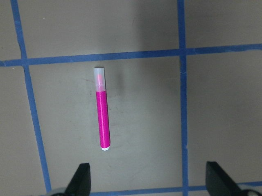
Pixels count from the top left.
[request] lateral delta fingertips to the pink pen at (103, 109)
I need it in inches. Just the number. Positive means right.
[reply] -2.3
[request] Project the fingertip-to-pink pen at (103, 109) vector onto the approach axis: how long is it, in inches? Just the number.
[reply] 5.5
